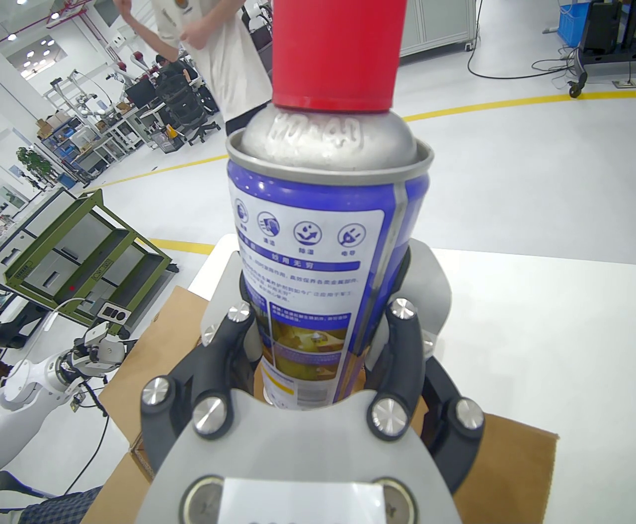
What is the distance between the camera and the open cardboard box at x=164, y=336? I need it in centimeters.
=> Around 39.5 cm.
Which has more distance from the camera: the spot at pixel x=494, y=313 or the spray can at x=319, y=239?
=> The spot at pixel x=494, y=313 lies farther out.
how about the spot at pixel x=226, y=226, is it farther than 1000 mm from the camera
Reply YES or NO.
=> YES
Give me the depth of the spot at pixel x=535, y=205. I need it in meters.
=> Maybe 1.041 m.
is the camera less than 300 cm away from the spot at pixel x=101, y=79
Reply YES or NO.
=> NO
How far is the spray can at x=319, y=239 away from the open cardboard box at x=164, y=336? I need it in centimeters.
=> About 43.9 cm apart.
